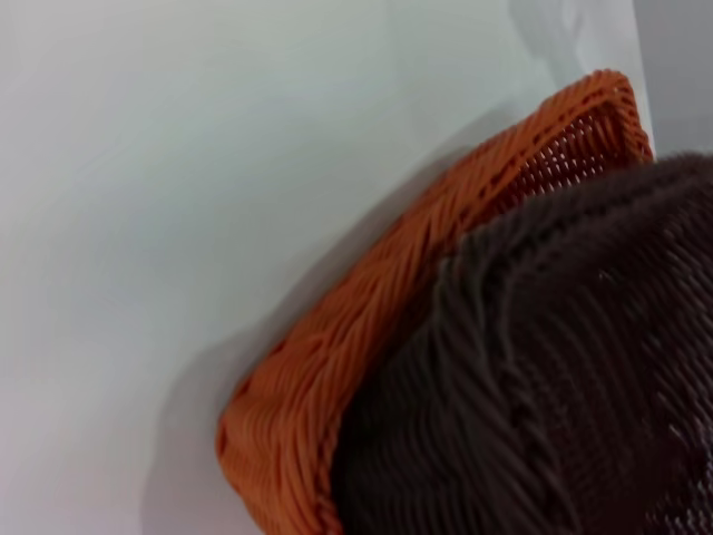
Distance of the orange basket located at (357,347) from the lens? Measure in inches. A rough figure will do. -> 8 inches
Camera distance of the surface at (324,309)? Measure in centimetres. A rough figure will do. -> 28 centimetres
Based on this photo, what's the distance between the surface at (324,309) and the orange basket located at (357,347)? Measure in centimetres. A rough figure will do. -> 6 centimetres
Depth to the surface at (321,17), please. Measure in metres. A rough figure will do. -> 0.31 metres
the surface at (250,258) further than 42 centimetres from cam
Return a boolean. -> false
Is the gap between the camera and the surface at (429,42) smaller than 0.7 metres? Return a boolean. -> true
